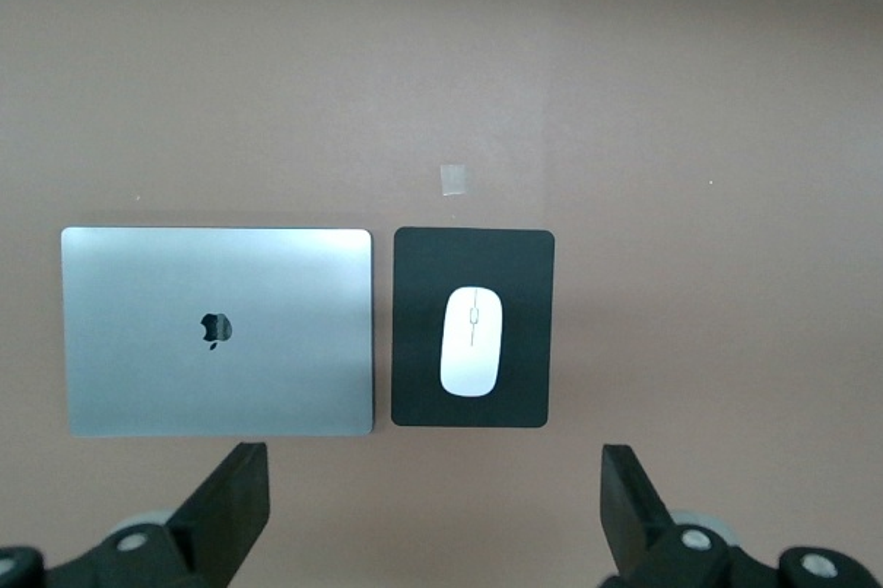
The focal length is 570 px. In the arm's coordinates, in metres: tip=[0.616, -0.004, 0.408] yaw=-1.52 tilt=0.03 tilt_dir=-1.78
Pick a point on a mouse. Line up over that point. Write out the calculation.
Mouse: at (472, 339)
Where the gripper would land: (452, 267)
Offset right in the picture ≈ 0.018 m
Offset up in the picture ≈ -0.073 m
Picture right, in the arm's axes = (cos(yaw), sin(yaw)) = (cos(-1.52), sin(-1.52)) = (0.051, -0.999)
Picture up, in the arm's axes = (-sin(yaw), cos(yaw)) = (0.999, 0.051)
Move = offset right × picture right + offset up × picture up = 0.018 × (0.051, -0.999) + (-0.073) × (0.999, 0.051) = (-0.072, -0.022) m
Goal = tip + move = (0.616, -0.004) + (-0.072, -0.022) = (0.544, -0.026) m
Distance to move = √((-0.072)² + (-0.022)²) = 0.075 m
Already lined up (within 0.02 m)? 0.075 ≥ 0.02, so no
